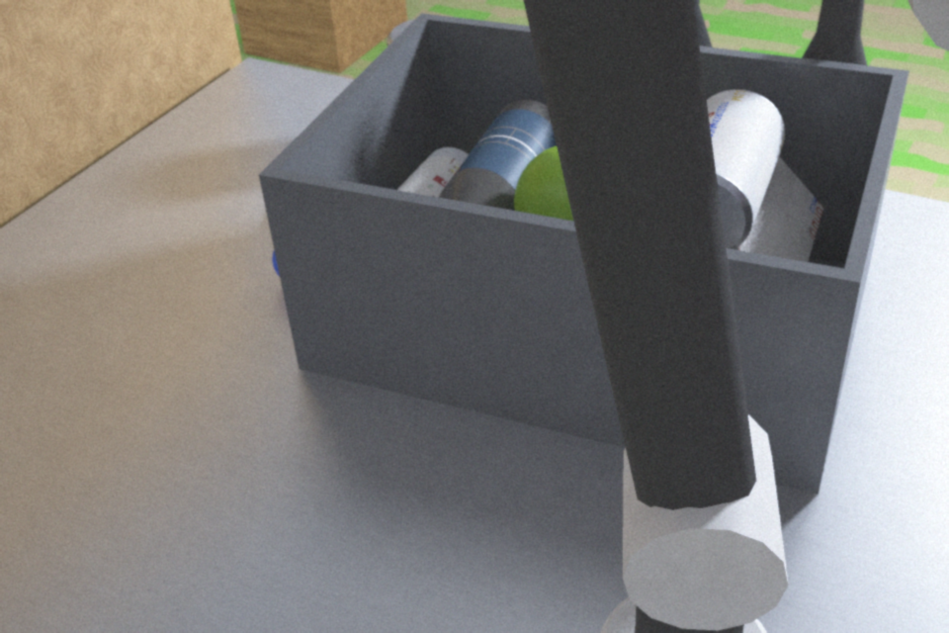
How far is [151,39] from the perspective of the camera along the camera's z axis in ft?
3.777

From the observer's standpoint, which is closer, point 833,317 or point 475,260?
point 833,317

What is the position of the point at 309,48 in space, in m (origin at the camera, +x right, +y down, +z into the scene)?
(-0.383, -0.622, 2.607)

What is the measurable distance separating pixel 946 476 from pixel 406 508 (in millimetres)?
348

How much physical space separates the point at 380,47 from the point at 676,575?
7.744 ft

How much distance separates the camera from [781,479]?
2.363ft

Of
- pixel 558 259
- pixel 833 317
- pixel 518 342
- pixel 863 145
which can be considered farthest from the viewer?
pixel 863 145

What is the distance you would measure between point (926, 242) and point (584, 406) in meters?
0.362

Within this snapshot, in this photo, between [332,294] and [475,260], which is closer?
[475,260]

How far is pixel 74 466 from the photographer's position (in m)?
0.774

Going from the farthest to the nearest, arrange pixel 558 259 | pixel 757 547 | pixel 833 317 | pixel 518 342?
pixel 518 342
pixel 558 259
pixel 833 317
pixel 757 547

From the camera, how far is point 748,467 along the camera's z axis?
48.6cm

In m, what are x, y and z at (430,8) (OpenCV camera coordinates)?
(-0.113, -0.788, 2.869)

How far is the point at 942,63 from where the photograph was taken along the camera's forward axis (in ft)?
8.134

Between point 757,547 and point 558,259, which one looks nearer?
point 757,547

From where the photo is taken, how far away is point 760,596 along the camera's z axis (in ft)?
1.630

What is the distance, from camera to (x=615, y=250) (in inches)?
15.93

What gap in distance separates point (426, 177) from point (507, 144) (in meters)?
0.069

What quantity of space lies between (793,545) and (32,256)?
67.7cm

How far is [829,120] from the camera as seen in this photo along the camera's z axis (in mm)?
828

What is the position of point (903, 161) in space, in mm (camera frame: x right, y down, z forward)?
(832, -301, 2178)

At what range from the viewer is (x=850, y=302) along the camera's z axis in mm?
619
